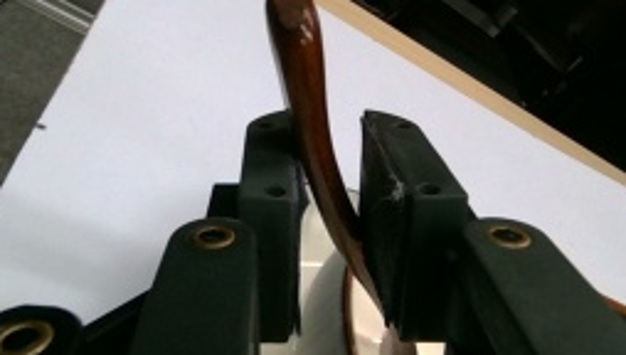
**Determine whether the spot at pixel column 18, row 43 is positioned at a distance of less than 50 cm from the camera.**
no

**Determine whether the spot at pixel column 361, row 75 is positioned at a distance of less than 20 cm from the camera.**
no

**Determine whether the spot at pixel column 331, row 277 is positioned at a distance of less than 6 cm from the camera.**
no

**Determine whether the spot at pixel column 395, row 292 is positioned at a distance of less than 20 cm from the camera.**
yes

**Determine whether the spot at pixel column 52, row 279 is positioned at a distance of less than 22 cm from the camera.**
yes

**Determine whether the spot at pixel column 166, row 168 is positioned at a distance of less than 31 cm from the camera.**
yes

